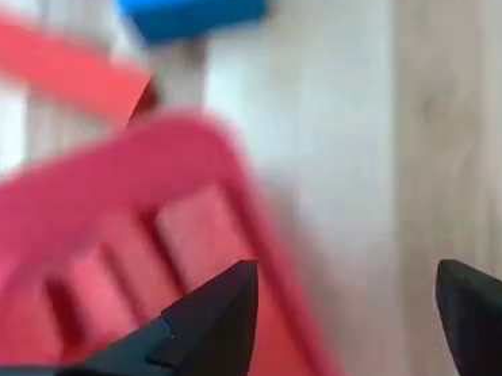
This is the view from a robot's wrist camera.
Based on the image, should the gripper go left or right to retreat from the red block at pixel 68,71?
right

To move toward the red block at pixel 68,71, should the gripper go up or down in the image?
up

